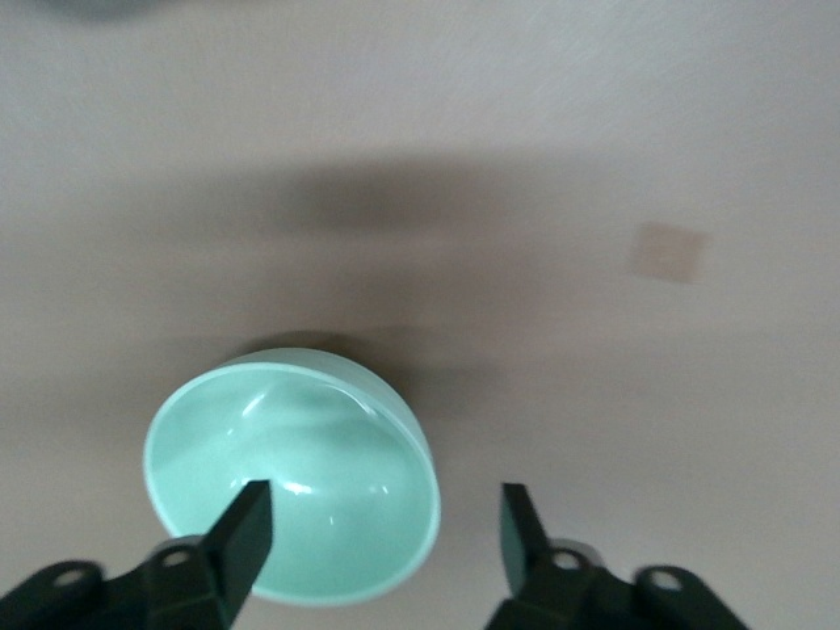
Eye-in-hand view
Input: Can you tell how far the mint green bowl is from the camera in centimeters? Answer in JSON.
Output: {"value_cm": 25.3}
